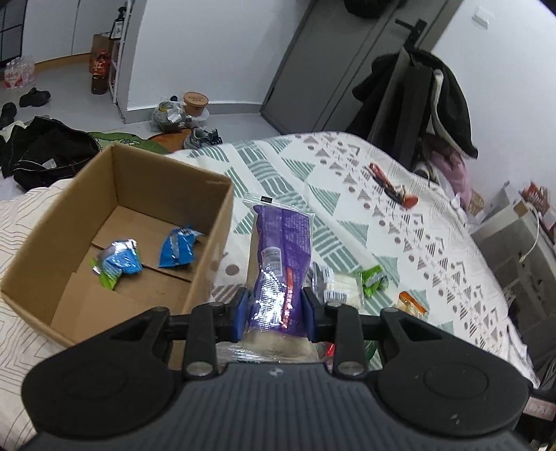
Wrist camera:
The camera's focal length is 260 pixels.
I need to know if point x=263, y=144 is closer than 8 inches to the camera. No
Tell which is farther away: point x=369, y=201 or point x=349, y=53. I think point x=349, y=53.
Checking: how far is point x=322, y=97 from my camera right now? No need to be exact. 50 inches or so.
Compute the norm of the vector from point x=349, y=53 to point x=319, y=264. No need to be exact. They're about 49 inches apart.
